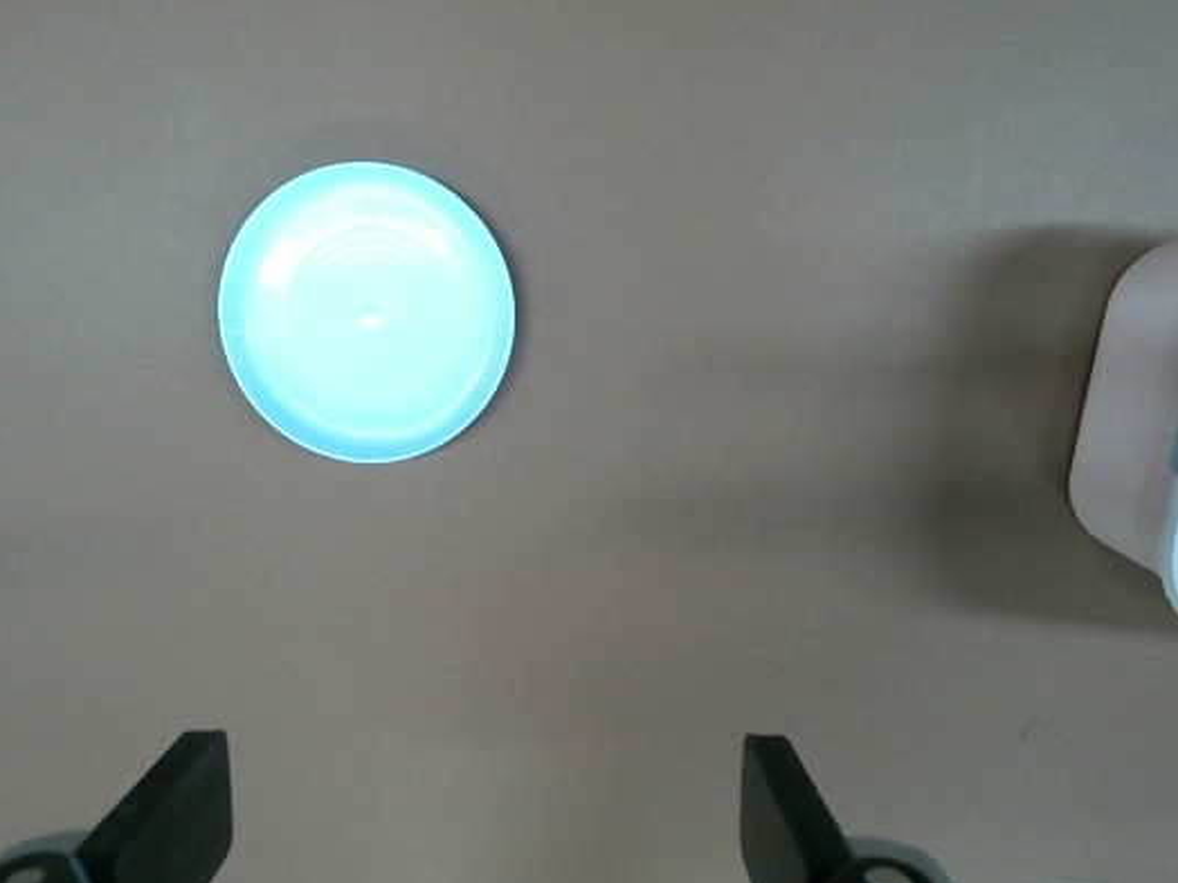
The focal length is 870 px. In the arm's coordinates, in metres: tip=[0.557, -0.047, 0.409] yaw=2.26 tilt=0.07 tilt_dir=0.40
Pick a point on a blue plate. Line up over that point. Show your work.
Blue plate: at (365, 293)
Going straight down, the gripper lands at: (536, 454)
Offset right in the image: about -0.105 m
Offset up in the image: about 0.106 m
Image right, in the arm's axes = (cos(yaw), sin(yaw)) = (cos(2.26), sin(2.26)) = (-0.636, 0.772)
Image up, in the arm's axes = (-sin(yaw), cos(yaw)) = (-0.772, -0.636)
Move = offset right * image right + offset up * image up = -0.105 * (-0.636, 0.772) + 0.106 * (-0.772, -0.636) = (-0.015, -0.148) m
New position = tip + move = (0.557, -0.047) + (-0.015, -0.148) = (0.542, -0.195) m
Distance to move = sqrt((-0.015)^2 + (-0.148)^2) = 0.149 m
Lined up to begin with (within 0.02 m)? 0.149 >= 0.02, so no
